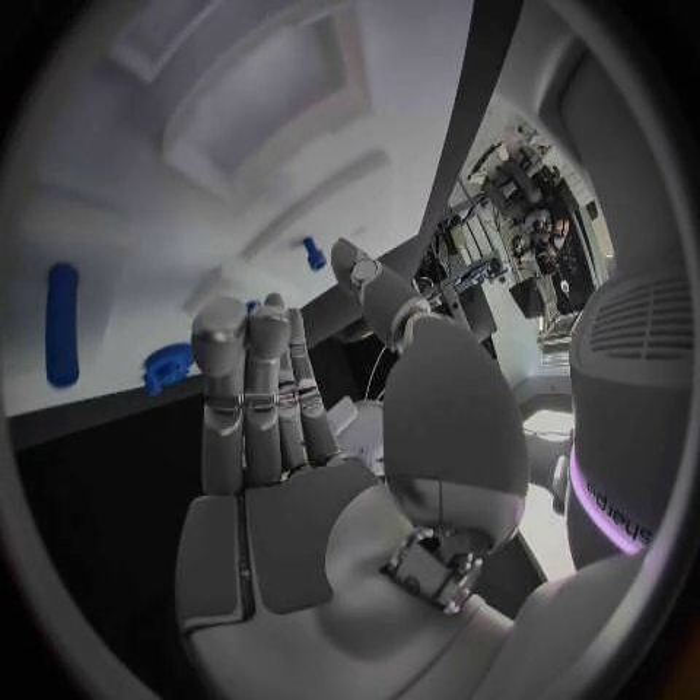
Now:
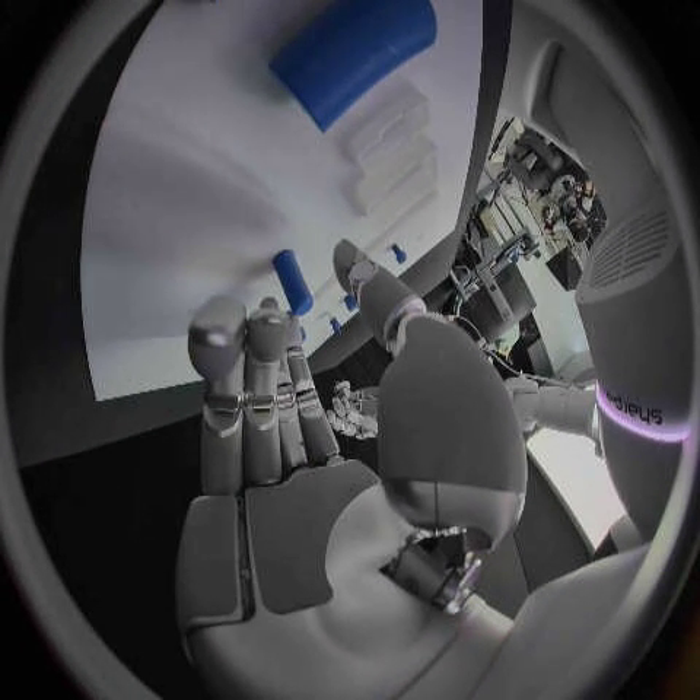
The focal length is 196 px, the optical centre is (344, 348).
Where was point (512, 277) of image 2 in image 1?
[475, 298]
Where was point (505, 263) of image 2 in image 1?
[469, 283]
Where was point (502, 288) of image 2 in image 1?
[464, 307]
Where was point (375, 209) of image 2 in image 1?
[250, 167]
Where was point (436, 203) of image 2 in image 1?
[390, 182]
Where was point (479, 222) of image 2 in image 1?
[448, 237]
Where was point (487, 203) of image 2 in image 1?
[460, 220]
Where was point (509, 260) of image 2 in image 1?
[474, 281]
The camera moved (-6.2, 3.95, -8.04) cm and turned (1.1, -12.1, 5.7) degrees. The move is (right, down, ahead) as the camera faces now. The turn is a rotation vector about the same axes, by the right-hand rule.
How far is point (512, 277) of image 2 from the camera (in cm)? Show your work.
Match in image 1: (475, 298)
Lens distortion: too large to triangulate
Depth by eye ≈ 112.2 cm
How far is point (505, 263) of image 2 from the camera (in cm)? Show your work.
Match in image 1: (469, 283)
Lens distortion: too large to triangulate
Depth by eye ≈ 119.1 cm
